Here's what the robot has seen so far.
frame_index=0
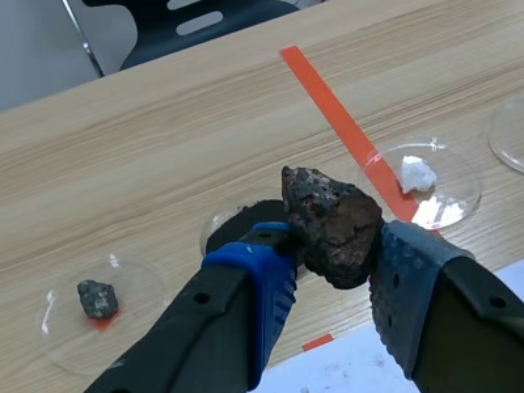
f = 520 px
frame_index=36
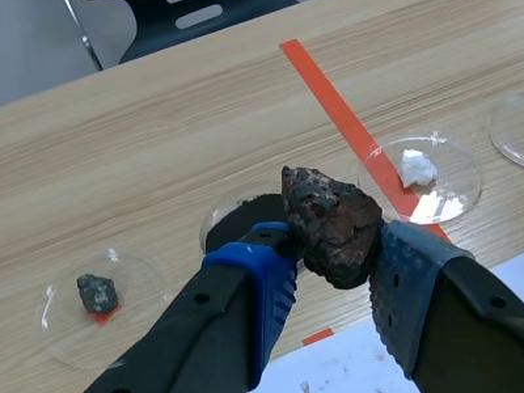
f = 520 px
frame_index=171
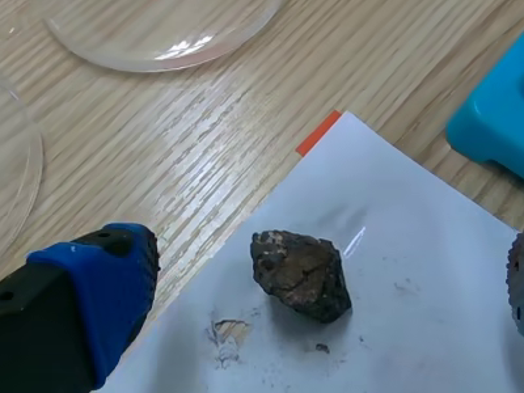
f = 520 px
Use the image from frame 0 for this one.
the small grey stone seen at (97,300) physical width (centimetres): 2.4
